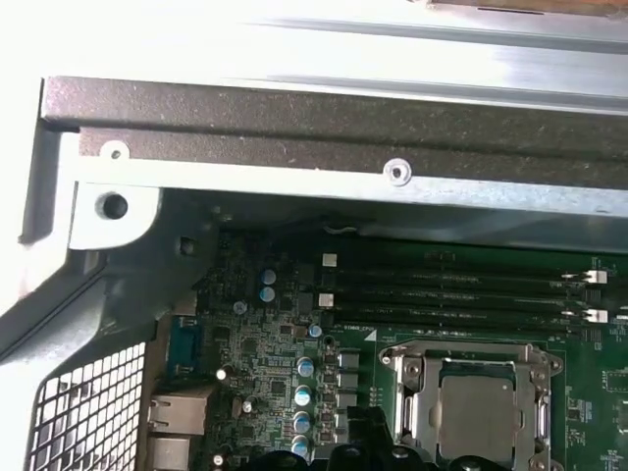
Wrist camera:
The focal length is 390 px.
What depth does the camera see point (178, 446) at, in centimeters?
Depth: 17.8 centimeters.
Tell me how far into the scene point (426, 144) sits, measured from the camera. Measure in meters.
Depth: 0.069 meters.
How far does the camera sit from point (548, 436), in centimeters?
Close to 20.5 centimeters.
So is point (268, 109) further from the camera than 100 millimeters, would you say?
No
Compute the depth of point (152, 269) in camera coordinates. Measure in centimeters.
It's 11.0 centimeters away.
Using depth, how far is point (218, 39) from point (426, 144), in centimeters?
roughly 22.9 centimeters
